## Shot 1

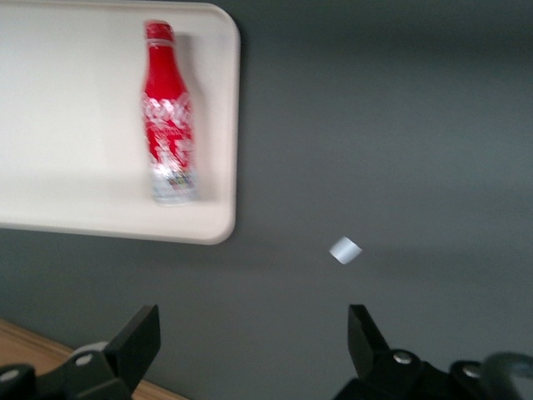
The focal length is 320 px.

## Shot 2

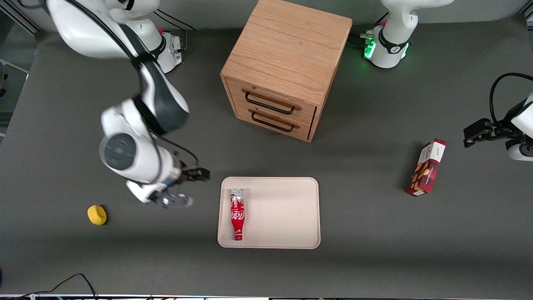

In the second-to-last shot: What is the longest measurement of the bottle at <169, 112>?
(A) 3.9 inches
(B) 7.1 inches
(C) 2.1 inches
B
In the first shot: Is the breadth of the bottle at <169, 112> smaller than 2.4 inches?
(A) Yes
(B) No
A
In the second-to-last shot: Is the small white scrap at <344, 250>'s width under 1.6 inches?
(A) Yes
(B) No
A
